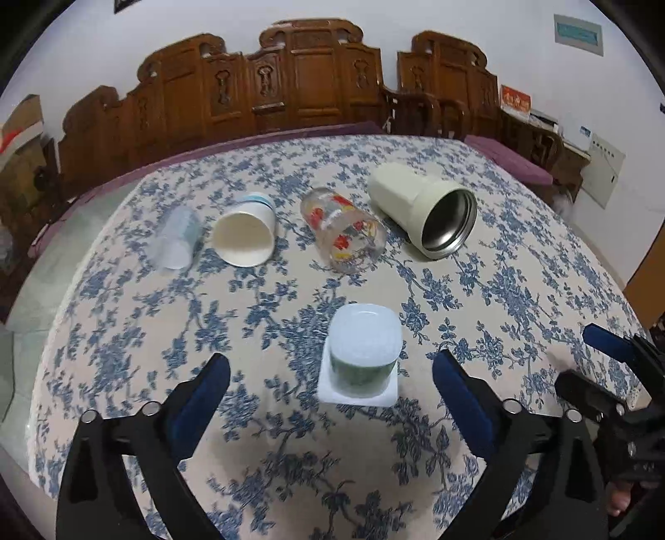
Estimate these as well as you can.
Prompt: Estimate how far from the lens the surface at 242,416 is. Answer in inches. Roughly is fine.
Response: roughly 7 in

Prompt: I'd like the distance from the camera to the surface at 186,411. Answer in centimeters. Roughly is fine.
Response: roughly 7 cm

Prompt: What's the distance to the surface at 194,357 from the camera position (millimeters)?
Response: roughly 205 mm

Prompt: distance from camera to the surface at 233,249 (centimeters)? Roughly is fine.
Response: roughly 27 cm

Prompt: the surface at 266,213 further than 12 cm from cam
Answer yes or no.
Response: yes

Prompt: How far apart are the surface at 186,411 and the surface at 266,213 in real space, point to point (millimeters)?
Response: roughly 237 mm

